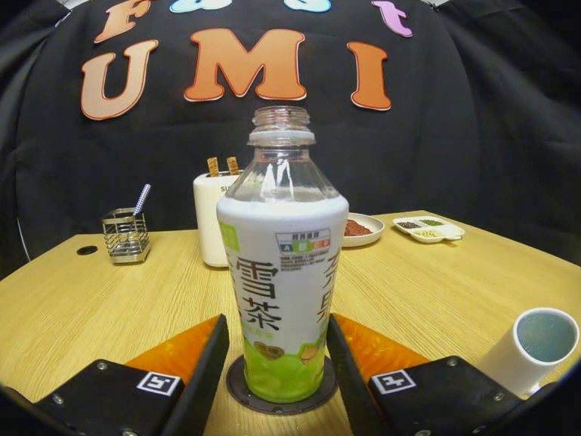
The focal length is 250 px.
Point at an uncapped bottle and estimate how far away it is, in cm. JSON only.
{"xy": [283, 267], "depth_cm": 9.4}
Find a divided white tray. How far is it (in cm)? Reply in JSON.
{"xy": [428, 229], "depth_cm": 49.0}
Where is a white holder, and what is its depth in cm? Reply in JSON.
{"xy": [208, 225], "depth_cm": 35.9}
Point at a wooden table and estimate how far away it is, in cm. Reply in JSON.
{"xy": [90, 312], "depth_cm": 23.0}
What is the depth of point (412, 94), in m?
0.686
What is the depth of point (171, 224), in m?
0.647
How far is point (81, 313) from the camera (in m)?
0.223
